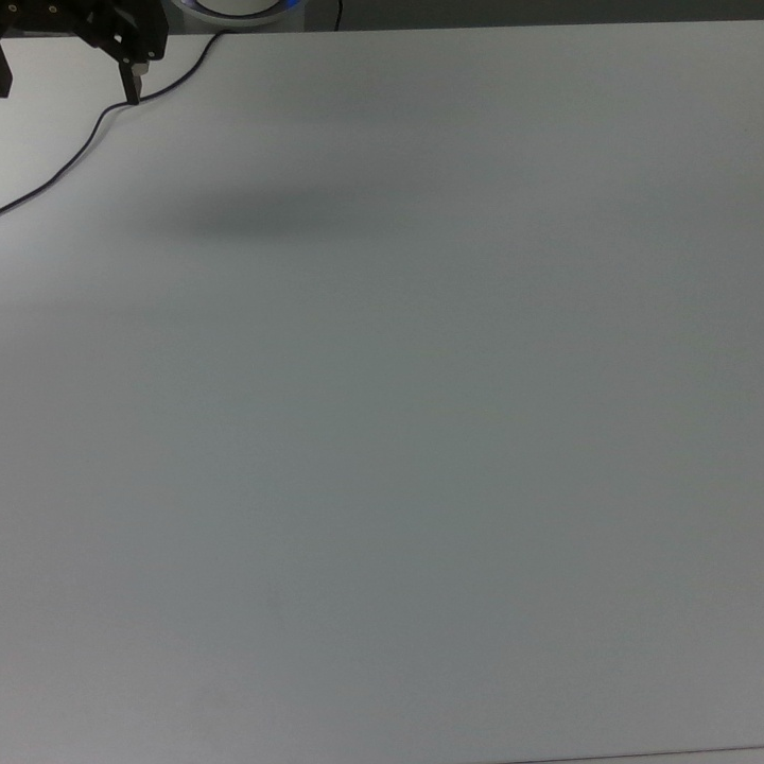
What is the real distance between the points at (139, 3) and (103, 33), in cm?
3.6
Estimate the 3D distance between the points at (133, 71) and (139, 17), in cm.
5.3
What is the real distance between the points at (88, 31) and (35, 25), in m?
0.037
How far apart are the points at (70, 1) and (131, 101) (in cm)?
8.6
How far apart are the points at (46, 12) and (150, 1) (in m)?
0.064
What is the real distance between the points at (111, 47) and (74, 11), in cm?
3.4
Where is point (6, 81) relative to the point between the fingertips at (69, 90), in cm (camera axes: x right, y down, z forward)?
-4.3, -0.6, -0.3
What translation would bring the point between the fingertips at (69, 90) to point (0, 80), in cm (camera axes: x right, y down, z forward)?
-4.4, -0.3, -1.5
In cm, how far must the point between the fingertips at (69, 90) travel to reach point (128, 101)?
4.7
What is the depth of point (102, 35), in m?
0.603
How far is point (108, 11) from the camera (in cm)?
61.4
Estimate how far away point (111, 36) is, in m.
0.610
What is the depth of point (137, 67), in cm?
63.6
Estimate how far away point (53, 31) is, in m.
0.608
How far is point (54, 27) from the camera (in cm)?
60.6
